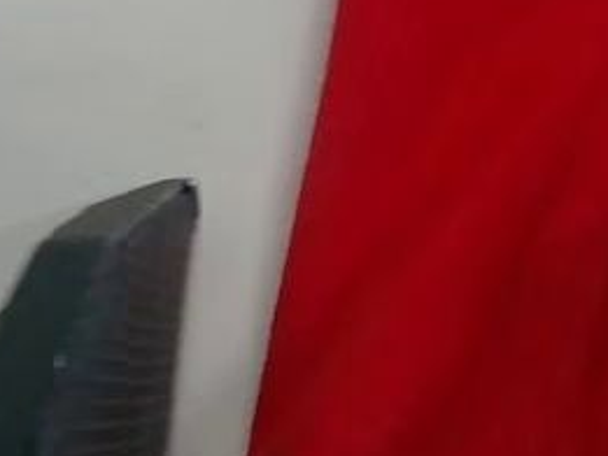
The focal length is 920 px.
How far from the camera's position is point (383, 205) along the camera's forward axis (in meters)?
0.101

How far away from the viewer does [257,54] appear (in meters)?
0.120

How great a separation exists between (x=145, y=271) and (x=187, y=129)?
0.034m

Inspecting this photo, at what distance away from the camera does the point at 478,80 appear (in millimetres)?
109

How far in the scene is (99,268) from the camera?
0.073 meters

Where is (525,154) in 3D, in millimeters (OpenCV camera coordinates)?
(25, -8, 104)

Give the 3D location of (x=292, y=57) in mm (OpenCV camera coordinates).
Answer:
(-1, -23, 120)

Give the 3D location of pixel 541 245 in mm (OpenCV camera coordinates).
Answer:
(26, 2, 101)

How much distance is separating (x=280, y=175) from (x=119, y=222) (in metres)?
0.030

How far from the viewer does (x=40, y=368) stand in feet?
0.214

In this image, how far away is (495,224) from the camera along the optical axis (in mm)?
100

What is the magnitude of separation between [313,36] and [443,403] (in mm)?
54

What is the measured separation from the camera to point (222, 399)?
0.091 metres

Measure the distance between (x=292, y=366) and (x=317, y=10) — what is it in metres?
0.054

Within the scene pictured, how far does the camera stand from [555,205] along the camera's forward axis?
10.3cm

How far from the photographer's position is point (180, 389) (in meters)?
0.091
